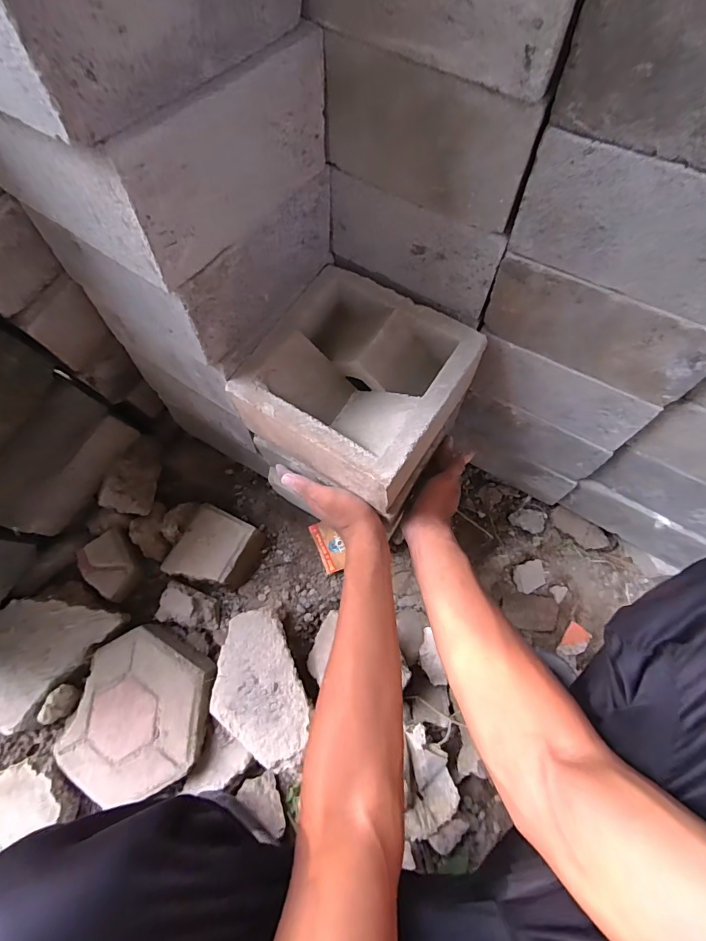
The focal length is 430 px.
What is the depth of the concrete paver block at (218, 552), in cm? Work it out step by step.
Edge pixels: (181, 535), (254, 571)
Real size ≈ 12.4 cm
Size in pixels = √((254 - 181)² + (571 - 535)²) = 81 px
Depth = focal length × real size / size in pixels = 430 × 12.4 / 81 = 65.8 cm
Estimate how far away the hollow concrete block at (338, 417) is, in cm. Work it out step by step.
Edge pixels: (265, 338), (447, 433)
Real size ≈ 23.3 cm
Size in pixels = √((447 - 265)² + (433 - 338)²) = 205 px
Depth = focal length × real size / size in pixels = 430 × 23.3 / 205 = 48.9 cm
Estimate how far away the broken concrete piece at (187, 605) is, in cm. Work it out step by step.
Edge pixels: (159, 600), (219, 618)
Real size ≈ 9.4 cm
Size in pixels = √((219 - 159)² + (618 - 600)²) = 63 px
Depth = focal length × real size / size in pixels = 430 × 9.4 / 63 = 64.2 cm
